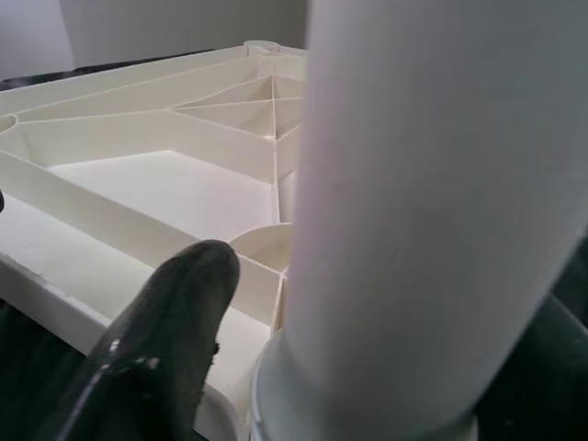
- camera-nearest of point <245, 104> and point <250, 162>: point <250, 162>
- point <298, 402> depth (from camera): 6.7 cm
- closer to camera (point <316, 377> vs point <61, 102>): point <316, 377>
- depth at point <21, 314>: 15.2 cm
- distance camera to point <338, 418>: 6.2 cm
